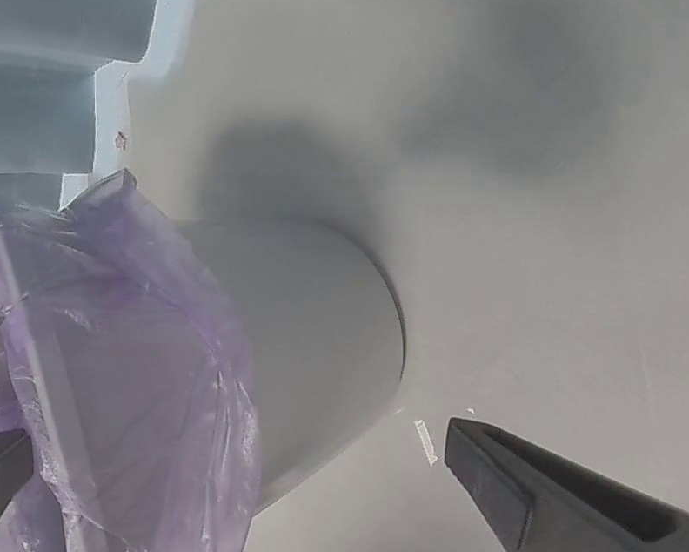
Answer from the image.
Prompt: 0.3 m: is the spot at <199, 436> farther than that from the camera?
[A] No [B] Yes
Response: A

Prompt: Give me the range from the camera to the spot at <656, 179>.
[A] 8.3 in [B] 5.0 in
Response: A

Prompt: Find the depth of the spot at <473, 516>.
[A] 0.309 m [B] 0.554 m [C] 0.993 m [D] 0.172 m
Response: A

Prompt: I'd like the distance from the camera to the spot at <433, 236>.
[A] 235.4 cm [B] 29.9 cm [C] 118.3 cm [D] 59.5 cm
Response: B

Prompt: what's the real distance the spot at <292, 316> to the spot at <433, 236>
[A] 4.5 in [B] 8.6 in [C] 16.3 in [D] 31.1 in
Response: A

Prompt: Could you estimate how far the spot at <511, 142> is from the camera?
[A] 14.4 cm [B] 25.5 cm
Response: B

